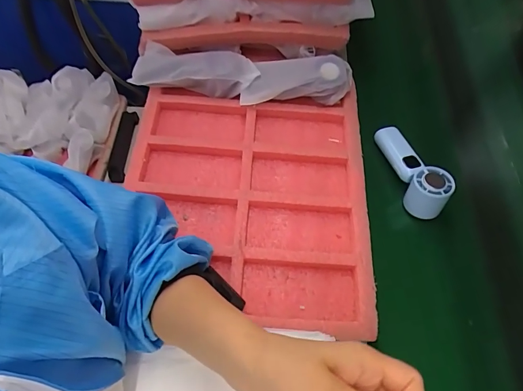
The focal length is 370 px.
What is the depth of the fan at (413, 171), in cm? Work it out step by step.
Edges: (373, 136), (448, 201)
Actual size ≈ 14.6 cm
Size in the image = sqrt((448 - 373)^2 + (201 - 136)^2) = 99 px
Distance from the camera = focal length * actual size / size in the image = 370 * 14.6 / 99 = 54.6 cm
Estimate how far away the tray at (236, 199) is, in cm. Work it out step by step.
Edges: (353, 85), (353, 339)
Actual size ≈ 35.3 cm
Size in the image = 339 - 85 = 254 px
Distance from the camera = focal length * actual size / size in the image = 370 * 35.3 / 254 = 51.4 cm
